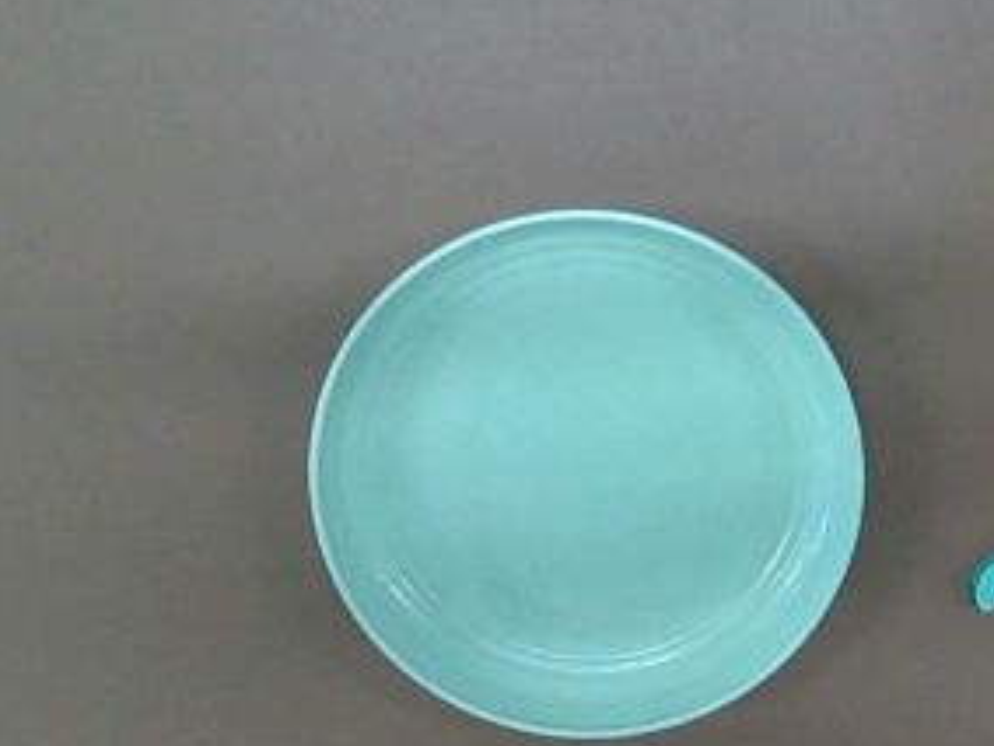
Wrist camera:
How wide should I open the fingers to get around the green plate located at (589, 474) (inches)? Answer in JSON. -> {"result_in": 8}
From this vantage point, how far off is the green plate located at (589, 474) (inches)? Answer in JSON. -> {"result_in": 20}
